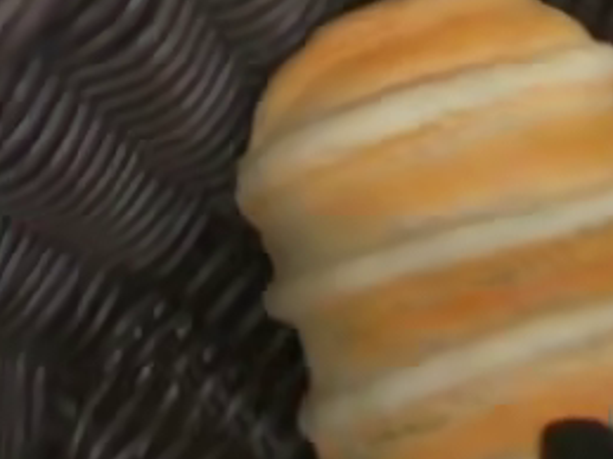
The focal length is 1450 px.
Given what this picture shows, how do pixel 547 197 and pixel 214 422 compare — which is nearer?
pixel 547 197

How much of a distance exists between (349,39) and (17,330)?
0.251ft

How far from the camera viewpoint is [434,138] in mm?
221

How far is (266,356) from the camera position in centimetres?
26.2

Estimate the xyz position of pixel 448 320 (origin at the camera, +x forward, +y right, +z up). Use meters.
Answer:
(0.220, 0.022, -0.014)

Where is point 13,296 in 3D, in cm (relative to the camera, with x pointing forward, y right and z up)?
(24.6, -4.9, -1.1)

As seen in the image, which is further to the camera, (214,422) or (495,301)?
(214,422)

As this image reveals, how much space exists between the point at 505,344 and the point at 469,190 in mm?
24

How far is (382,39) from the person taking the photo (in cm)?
23.2

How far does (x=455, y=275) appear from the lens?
21.9cm

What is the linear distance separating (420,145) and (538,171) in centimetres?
1.9

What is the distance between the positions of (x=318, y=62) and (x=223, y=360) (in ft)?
0.198

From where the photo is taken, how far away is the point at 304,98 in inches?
9.10

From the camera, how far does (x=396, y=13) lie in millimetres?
234

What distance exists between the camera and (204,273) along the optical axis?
263 mm

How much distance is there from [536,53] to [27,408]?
10.9 cm

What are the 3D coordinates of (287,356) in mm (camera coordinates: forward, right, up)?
(262, -3, -23)

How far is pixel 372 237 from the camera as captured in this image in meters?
0.222

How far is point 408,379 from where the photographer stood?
22.0 centimetres
